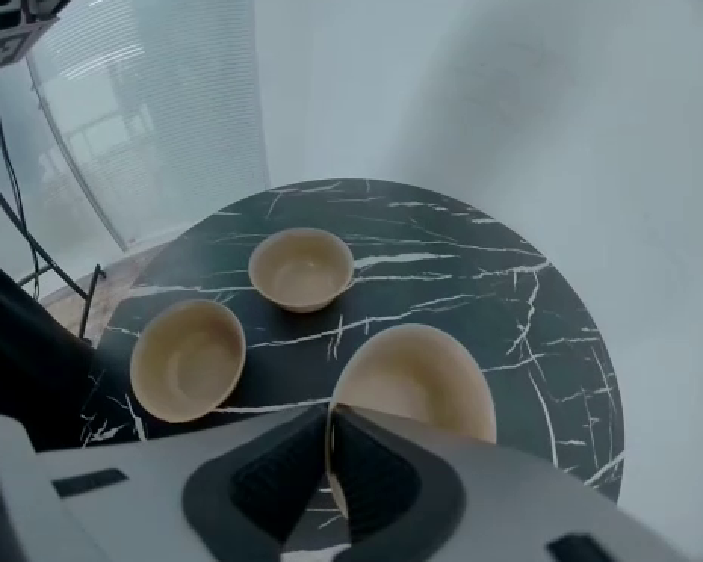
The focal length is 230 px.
i need the depth for the spot at 204,236
Measure in m.
roughly 0.332m
Give me the range from the camera to the spot at 191,322. Measure in m.
roughly 0.207m
The spot at 469,189 or the spot at 150,198: which one is farther away from the camera?
the spot at 150,198
camera distance: the spot at 136,192 less than the spot at 469,132?
no
What is the distance between the camera and the spot at 487,144 in m?
roughly 0.448m
